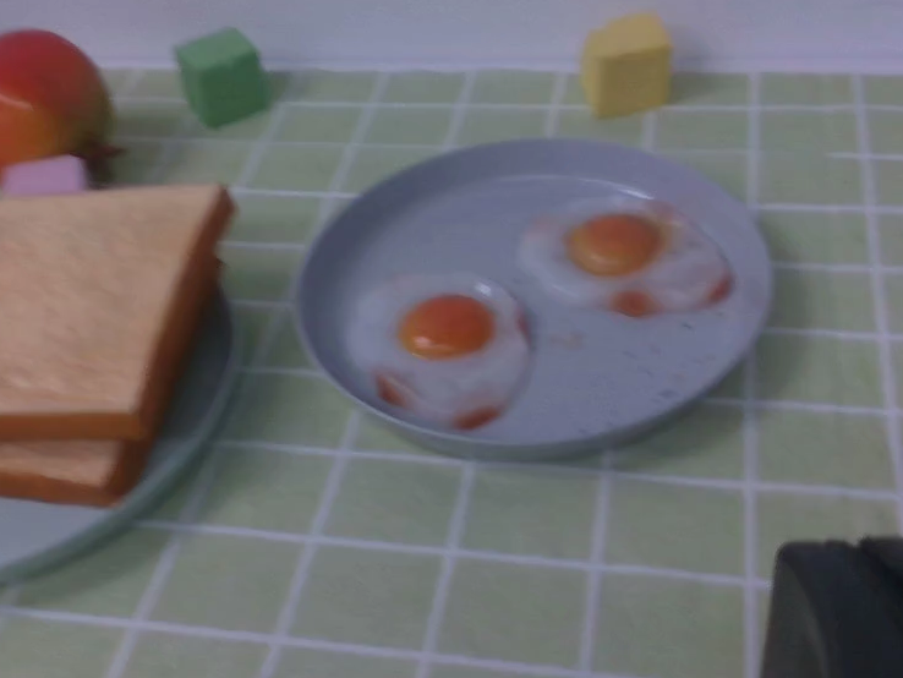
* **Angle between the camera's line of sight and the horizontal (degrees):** 42
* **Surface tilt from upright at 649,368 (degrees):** 90
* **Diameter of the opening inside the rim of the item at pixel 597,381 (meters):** 0.177
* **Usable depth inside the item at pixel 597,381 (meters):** 0.015
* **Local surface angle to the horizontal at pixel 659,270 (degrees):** 2
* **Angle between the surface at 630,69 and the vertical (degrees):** 1
